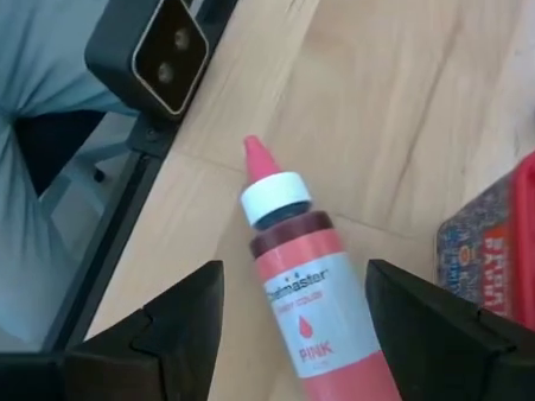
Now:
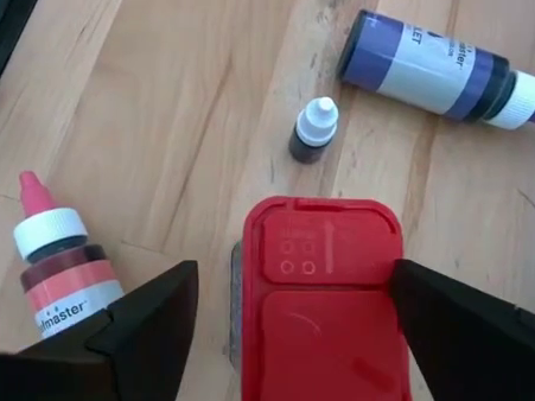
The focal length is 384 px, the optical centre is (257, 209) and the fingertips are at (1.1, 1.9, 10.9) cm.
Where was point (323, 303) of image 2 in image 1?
out of view
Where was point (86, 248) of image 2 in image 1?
[317, 214]
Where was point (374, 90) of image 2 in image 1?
out of view
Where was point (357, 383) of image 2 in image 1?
out of view
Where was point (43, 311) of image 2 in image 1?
[276, 279]
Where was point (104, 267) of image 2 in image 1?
[335, 237]
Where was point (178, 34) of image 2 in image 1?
out of view
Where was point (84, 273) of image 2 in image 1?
[316, 242]
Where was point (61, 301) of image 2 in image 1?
[295, 270]
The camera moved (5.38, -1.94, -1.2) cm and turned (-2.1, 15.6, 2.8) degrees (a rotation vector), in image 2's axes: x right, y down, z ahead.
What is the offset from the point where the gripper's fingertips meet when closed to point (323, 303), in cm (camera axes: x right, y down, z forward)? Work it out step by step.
Same point in image 1: out of view, so can't triangulate
Estimated depth ≈ 10.1 cm
Right of the camera = (x - centre x) * depth / focal length = (323 - 257) * 10.1 / 384 = 1.7 cm
Down from the camera = (y - centre y) * depth / focal length = (303 - 209) * 10.1 / 384 = 2.5 cm
Offset = (right, down, depth) - fingertips = (1.7, 2.5, 10.1) - (1.1, 1.9, 10.9) = (0.6, 0.6, -0.8) cm
Is that point where the fingertips would close? yes
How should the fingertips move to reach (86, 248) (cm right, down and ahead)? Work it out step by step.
Same point in image 1: (317, 214)
Lens distortion: small
With the camera's turn undone = (317, 214) rotated by (2.1, -15.6, -2.8) degrees = (212, 199)
Disparity in x = 212 - 86 = 126 px
Pixels from centre = 212 - 257 = -45 px
Depth = (focal length * move right - pixels from centre * move ahead) / disparity = (384 * 5.38 - (-45) * (-1.2)) / 126 = (2065.92 - 54) / 126 = 2011.92 / 126 = 16.0 cm
Right of the camera = (x - centre x) * depth / focal length = (86 - 257) * 16.0 / 384 = -7.1 cm
Down from the camera = (y - centre y) * depth / focal length = (248 - 209) * 16.0 / 384 = 1.6 cm
Offset = (right, down, depth) - fingertips = (-7.1, 1.6, 16.0) - (1.1, 1.9, 10.9) = (-8.2, -0.3, 5.1) cm
Is that point where the fingertips would close? no
